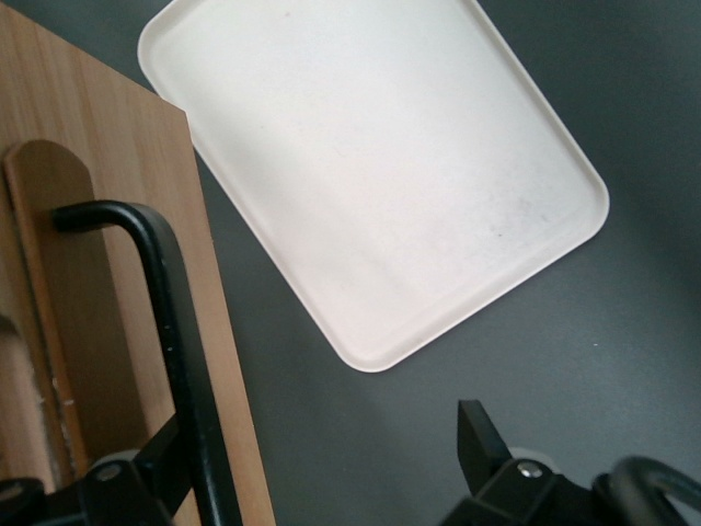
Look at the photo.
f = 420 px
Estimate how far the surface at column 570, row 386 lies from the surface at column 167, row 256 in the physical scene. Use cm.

37.0

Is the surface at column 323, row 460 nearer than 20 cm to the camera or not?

No.

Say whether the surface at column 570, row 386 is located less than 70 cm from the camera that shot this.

Yes.

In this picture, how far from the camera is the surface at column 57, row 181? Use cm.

13.4

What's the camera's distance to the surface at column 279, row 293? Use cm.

40.2

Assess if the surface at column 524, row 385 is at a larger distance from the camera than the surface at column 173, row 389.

Yes.

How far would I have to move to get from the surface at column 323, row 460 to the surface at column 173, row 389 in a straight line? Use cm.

33.2

